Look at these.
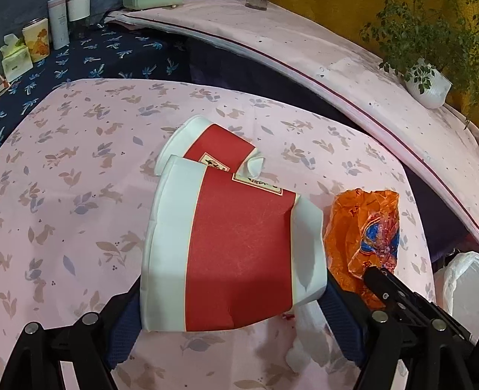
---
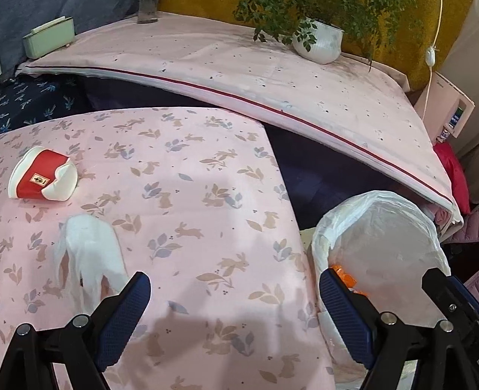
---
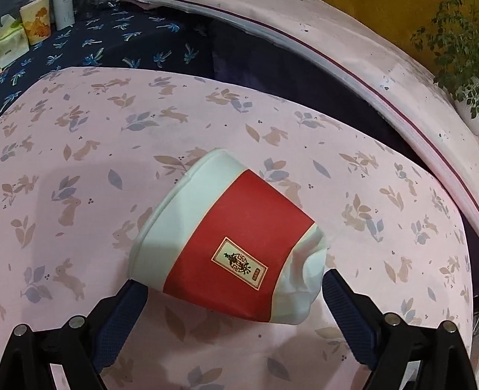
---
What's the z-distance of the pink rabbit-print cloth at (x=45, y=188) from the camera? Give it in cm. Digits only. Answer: 13.6
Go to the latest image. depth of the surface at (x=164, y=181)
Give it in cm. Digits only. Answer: 15.3
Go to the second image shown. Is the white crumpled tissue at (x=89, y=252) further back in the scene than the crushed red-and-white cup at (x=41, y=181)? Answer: No
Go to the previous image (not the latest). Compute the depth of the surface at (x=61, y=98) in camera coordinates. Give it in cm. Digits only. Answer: 52.3
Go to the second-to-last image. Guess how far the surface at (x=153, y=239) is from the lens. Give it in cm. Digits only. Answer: 22.2
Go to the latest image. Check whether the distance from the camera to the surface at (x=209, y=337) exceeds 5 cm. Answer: Yes
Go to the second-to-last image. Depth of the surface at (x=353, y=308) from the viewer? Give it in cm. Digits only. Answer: 7.6
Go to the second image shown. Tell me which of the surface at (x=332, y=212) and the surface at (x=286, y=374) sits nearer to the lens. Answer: surface at (x=286, y=374)
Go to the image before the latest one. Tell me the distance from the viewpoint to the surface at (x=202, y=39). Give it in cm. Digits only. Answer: 58.3
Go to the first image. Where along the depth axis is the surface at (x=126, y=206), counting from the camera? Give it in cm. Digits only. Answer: 19.8
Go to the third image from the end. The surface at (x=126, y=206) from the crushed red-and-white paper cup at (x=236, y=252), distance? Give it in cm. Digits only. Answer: 14.4
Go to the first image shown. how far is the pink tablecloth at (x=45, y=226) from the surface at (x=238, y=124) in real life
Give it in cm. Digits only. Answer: 25.9
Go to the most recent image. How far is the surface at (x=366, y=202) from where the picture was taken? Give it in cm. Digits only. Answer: 18.1
